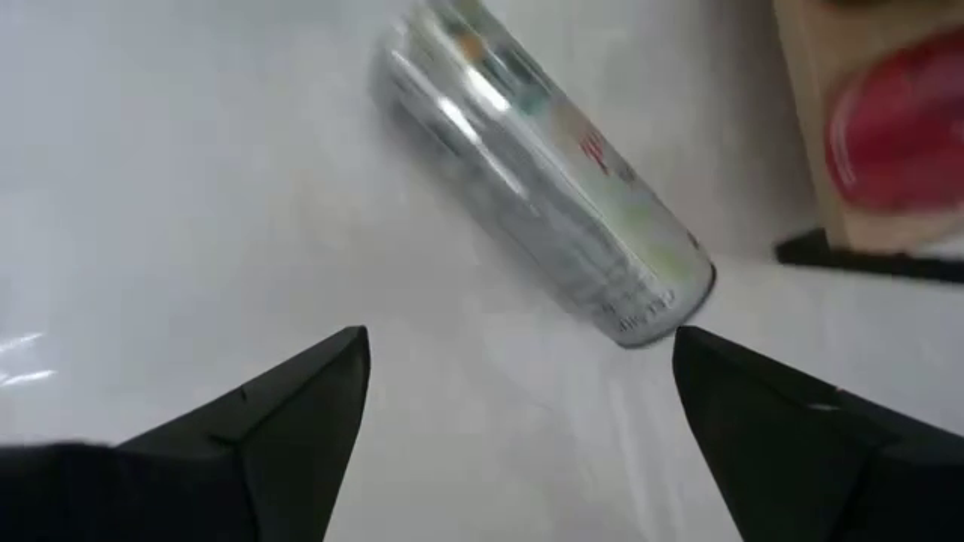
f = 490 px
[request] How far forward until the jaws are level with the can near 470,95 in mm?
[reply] Approximately 87 millimeters.
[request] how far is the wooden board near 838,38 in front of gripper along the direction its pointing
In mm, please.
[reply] 124 millimeters in the pointing direction.
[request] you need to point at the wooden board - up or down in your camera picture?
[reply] The gripper should go up.
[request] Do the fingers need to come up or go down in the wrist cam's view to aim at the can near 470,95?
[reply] I'd say up.
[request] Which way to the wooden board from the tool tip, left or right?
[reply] Right, judging by the image.
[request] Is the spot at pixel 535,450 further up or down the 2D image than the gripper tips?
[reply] The spot at pixel 535,450 is further down in the 2D image.
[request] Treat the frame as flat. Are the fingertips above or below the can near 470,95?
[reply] The fingertips appear below the can near 470,95 in the frame.
